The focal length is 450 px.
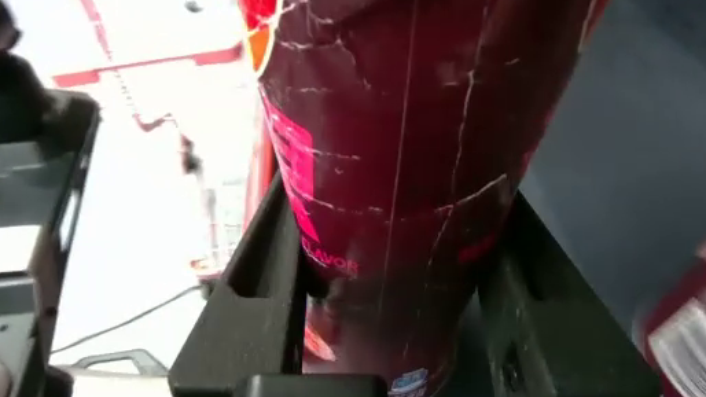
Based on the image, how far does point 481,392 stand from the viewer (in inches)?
6.88

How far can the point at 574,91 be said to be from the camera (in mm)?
298

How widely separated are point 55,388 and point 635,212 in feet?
1.562

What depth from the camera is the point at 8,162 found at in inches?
18.45

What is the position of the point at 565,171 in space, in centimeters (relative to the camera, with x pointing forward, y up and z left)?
(25.1, 1.6, -11.8)

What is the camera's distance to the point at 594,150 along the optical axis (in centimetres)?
26.1

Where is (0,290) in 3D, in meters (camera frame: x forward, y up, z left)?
(0.396, -0.081, 0.312)

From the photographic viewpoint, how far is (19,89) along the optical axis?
459mm

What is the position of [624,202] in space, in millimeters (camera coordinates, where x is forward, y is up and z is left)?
(237, -2, -142)

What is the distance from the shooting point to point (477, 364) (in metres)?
0.183

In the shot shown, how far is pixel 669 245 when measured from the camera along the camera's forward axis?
0.723 feet

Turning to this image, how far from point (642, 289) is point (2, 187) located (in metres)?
0.551

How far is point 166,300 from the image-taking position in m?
1.134

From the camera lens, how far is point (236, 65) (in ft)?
2.314
